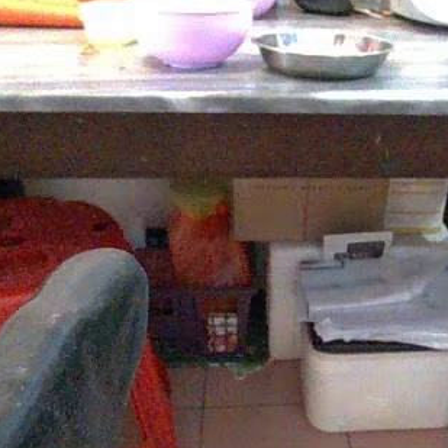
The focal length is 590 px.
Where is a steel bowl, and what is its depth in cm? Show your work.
Location: (283, 57)
Opposite edges: (263, 55), (386, 55)
Size in pixels = 386 - 263 = 123 px
True size ~ 12.6 cm
Distance = focal length * true size / size in pixels = 590 * 12.6 / 123 = 60.4 cm
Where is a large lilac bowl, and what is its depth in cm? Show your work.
Location: (186, 31)
Opposite edges: (137, 32), (247, 32)
Size in pixels = 247 - 137 = 110 px
True size ~ 11.2 cm
Distance = focal length * true size / size in pixels = 590 * 11.2 / 110 = 60.1 cm
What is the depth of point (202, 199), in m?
1.13
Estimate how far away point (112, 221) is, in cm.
86.2
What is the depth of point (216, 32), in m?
0.59
